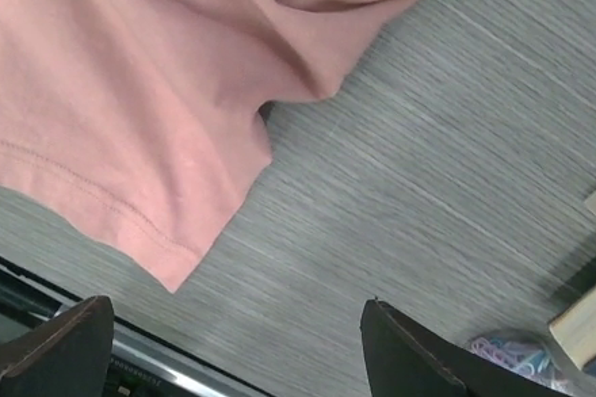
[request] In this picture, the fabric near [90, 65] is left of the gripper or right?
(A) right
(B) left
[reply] (B) left
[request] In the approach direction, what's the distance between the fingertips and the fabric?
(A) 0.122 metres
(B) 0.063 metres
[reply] (A) 0.122 metres
